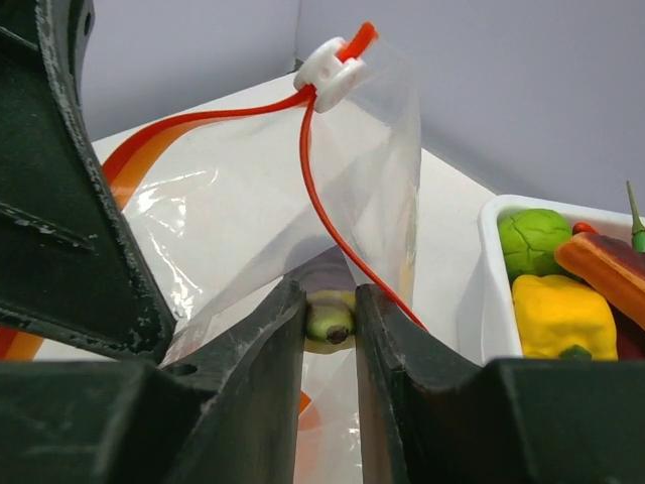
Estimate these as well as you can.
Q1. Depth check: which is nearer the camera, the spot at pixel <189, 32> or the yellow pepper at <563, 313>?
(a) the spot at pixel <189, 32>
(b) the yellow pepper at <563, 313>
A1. (b)

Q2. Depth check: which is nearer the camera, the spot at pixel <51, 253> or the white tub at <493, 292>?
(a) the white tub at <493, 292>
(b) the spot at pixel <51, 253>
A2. (b)

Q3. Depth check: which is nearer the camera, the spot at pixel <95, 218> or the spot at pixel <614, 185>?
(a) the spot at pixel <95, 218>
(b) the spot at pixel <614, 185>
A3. (a)

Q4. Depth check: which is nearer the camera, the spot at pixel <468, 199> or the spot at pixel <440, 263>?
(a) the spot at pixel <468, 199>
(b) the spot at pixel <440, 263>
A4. (b)

